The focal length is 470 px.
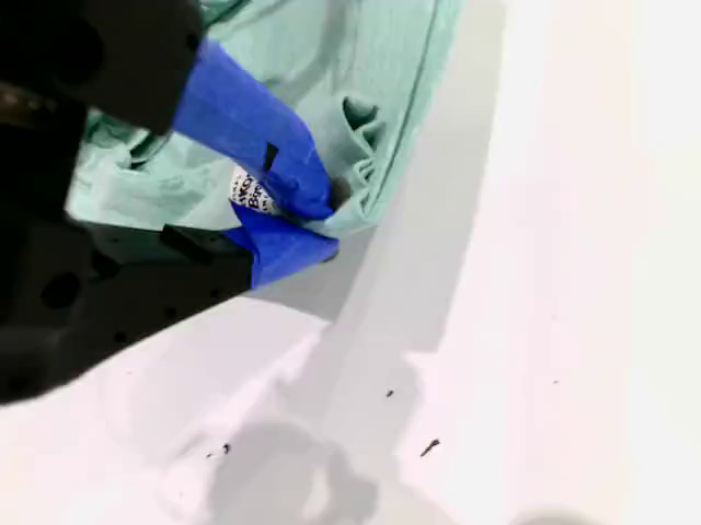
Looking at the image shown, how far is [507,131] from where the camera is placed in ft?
0.45

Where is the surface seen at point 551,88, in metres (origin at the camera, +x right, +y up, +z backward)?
(0.050, 0.051, -0.135)

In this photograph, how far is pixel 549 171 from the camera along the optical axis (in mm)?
130

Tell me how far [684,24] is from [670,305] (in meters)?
0.08

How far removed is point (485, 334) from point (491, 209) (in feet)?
0.13

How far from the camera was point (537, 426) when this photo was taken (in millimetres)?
118

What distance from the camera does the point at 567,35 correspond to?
0.14 m

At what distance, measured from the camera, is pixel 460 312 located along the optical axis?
0.13 m

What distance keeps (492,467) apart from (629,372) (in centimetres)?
4.2

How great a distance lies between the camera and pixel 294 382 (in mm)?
151

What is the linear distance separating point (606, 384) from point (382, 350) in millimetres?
59

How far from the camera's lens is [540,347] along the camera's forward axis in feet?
0.40

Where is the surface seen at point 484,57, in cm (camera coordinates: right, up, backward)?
(3.3, 6.6, -14.6)

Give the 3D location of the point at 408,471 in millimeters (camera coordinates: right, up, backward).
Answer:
(9, -65, -130)

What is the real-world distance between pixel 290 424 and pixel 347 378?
0.03 meters

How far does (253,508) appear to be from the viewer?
0.483ft

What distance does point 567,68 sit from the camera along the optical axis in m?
0.13

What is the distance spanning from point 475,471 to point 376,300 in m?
0.06
